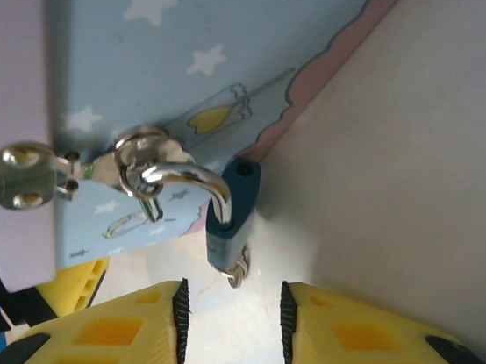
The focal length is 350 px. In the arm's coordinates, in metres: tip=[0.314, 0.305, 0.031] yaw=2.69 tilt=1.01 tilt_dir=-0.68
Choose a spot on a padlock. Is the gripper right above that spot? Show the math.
Padlock: pixel (231, 216)
Where the gripper would land: (292, 277)
Error right in the picture: about -0.002 m
Error up in the picture: about 0.023 m
Picture right, in the arm's axes = (cos(yaw), sin(yaw)) = (cos(2.69), sin(2.69)) = (-0.900, 0.436)
Picture up, in the arm's axes = (-sin(yaw), cos(yaw)) = (-0.436, -0.900)
Move = error right * picture right + error up * picture up = -0.002 * (-0.900, 0.436) + 0.023 * (-0.436, -0.900) = (-0.008, -0.022) m
New position = tip + move = (0.314, 0.305) + (-0.008, -0.022) = (0.306, 0.283) m
Distance to move = sqrt((-0.008)^2 + (-0.022)^2) = 0.023 m
Lined up (within 0.02 m)? 0.023 >= 0.02, so no
